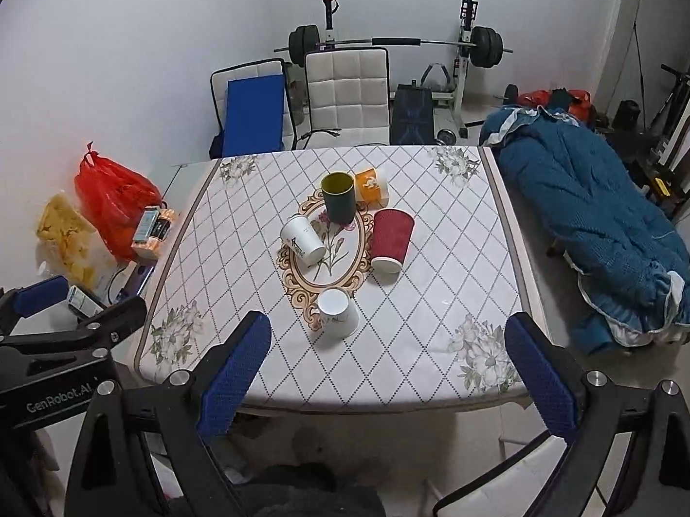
Can you tell me which is farther away, the mug or the green cup at column 338, row 198? Tell me briefly.
Answer:
The green cup lies farther out.
Estimate depth: the red cup at column 391, row 240. Roughly is fine. Tell me briefly.
Answer:
Estimated at 57 centimetres.
How far is the white cup at column 301, row 239 away from the mug at column 335, row 312? Roughly is fine. Tell me briefly.
Answer:
The distance is about 19 centimetres.
Find the real distance, not the image one, between the green cup at column 338, row 198 and the red cup at column 391, row 240. Roughly is fine. Tell me briefly.
Answer:
Around 14 centimetres, point to point.
